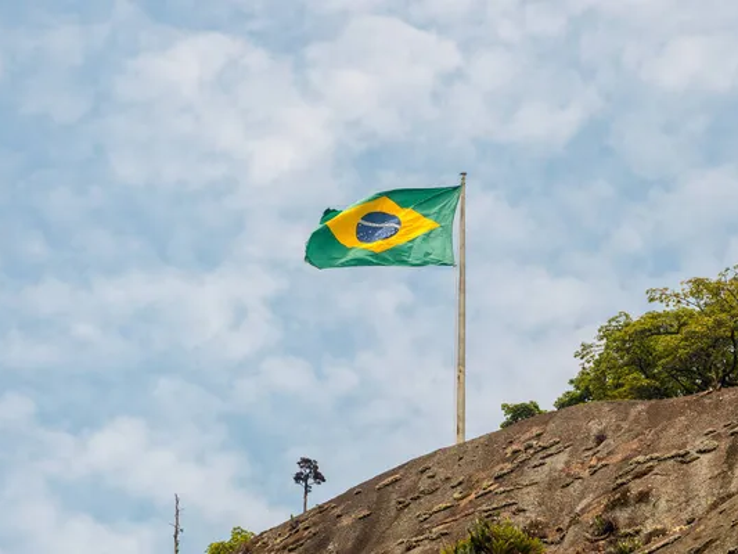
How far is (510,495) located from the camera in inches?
1493

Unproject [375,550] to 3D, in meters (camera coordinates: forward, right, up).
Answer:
(39.34, 0.24, -9.48)

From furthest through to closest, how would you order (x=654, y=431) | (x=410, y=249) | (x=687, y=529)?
(x=410, y=249) → (x=654, y=431) → (x=687, y=529)

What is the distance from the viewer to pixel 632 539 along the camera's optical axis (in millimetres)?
32370

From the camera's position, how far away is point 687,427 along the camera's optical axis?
122 ft

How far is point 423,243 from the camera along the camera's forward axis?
147 feet

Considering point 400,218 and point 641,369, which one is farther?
point 641,369

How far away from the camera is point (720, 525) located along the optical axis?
29355 millimetres

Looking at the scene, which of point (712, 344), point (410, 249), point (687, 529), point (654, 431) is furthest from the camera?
point (712, 344)

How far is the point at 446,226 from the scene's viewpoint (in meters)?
45.3

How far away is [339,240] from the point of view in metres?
45.2

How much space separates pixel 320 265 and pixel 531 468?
11939 millimetres

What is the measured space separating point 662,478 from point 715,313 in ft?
93.6

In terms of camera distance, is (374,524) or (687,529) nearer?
(687,529)

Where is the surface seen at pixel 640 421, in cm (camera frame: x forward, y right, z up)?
(3923, 941, -501)

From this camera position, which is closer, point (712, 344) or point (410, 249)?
point (410, 249)

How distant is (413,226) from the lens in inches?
1780

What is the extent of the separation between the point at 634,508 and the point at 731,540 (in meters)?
5.97

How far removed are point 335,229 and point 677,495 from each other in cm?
1791

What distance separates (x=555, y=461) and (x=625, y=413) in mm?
3397

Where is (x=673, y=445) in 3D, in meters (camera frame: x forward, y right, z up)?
(36.44, 9.81, -5.42)

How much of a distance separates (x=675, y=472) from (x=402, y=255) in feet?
48.3

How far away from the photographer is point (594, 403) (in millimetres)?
42331
